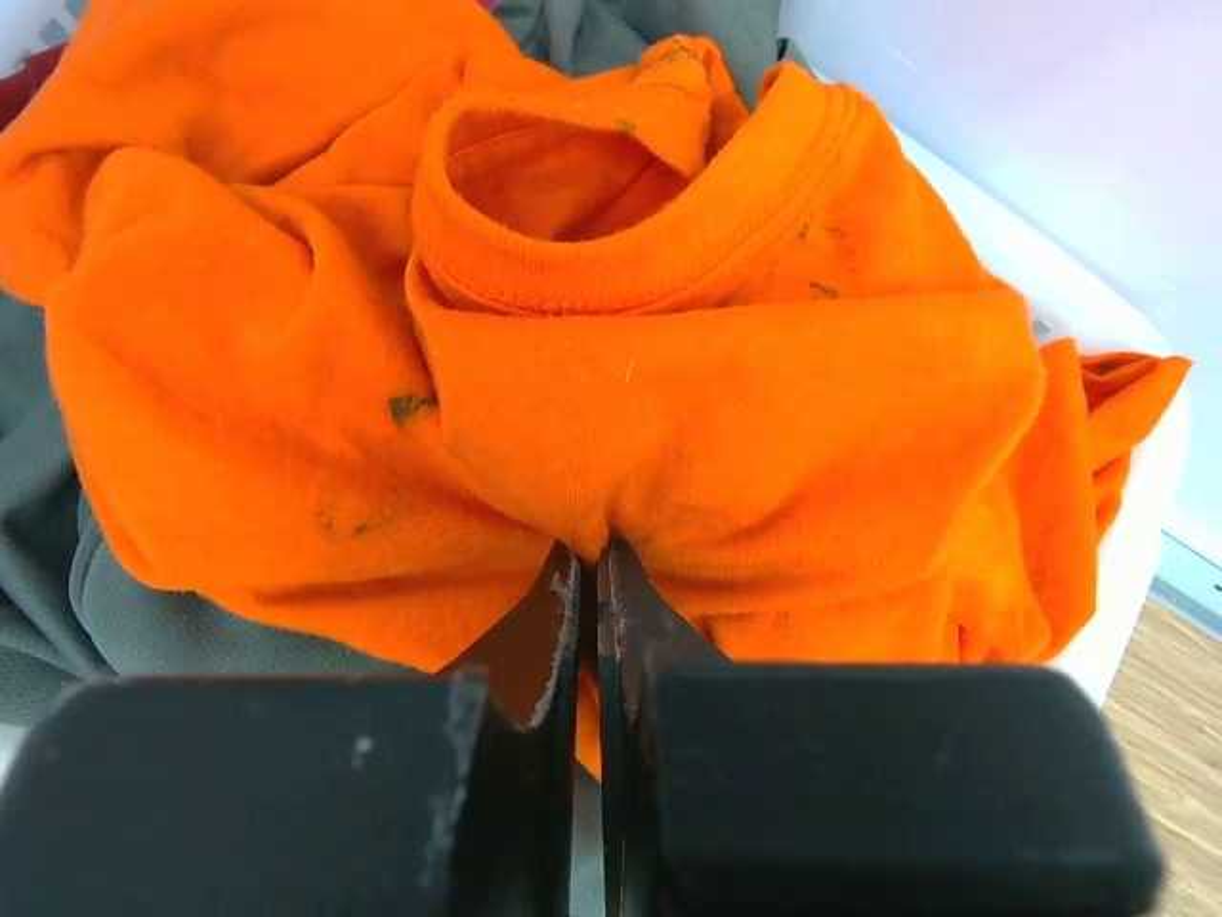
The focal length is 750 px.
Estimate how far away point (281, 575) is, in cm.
12.9
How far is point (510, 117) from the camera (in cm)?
12.6
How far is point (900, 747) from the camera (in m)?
0.032
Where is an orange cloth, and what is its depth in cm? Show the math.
Position in the image: (413, 306)
Endpoints: (48, 335), (1030, 335)
Span in pixels = 1030 - 48 = 982 px
Real span ≈ 16.8 cm
Depth = focal length · real span / span in pixels = 750 · 16.8 / 982 = 12.8 cm
